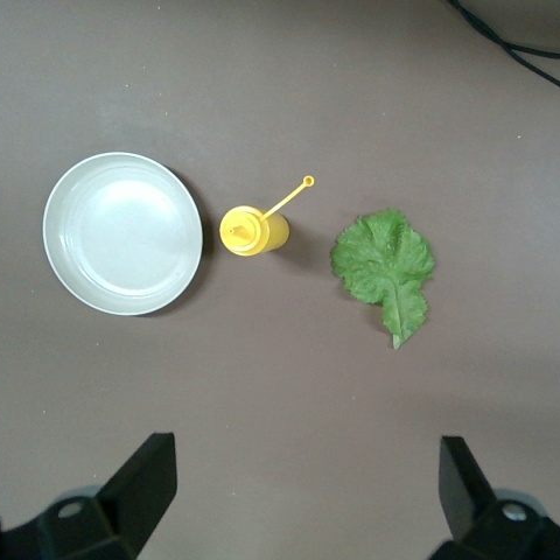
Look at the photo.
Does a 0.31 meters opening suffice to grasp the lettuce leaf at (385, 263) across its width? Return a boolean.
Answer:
True
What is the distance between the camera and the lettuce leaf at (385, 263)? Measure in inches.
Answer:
Around 21.5 inches
